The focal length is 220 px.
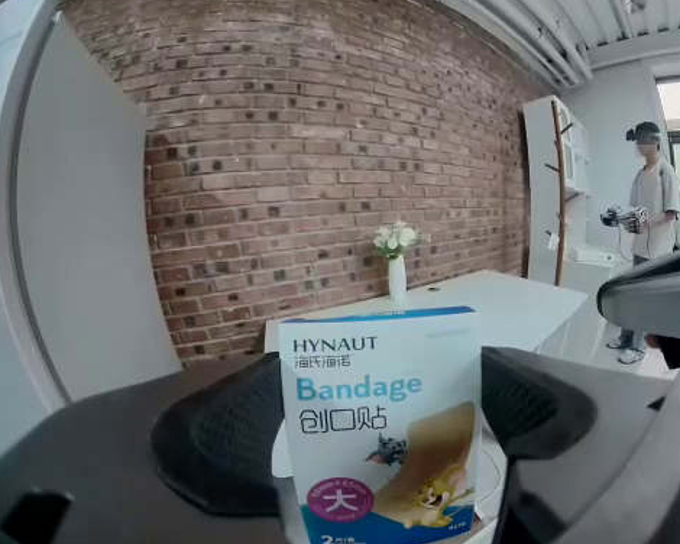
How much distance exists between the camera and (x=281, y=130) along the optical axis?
0.696m

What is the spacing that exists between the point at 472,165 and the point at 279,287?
115.3 centimetres

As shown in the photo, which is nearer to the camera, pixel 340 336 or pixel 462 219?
pixel 340 336

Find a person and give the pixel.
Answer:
(653, 216)

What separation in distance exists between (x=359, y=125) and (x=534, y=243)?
1439 millimetres

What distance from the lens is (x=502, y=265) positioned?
122.4 cm

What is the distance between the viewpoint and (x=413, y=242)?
2.585 feet

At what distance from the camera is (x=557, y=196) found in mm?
934

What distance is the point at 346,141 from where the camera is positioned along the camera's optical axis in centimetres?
76.7

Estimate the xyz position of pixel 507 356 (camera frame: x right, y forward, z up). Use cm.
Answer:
(6.0, 6.4, -3.4)

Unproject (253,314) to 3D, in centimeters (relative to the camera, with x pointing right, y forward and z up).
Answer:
(-32.2, 81.6, -16.0)

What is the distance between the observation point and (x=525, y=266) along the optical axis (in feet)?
4.409

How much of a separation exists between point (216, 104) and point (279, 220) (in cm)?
47.8

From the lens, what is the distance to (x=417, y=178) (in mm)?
893

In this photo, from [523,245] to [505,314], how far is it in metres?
1.087

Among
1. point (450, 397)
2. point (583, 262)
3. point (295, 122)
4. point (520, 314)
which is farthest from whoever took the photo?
point (583, 262)

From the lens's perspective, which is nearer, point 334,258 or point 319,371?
point 319,371

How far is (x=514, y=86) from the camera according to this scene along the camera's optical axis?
3.147ft
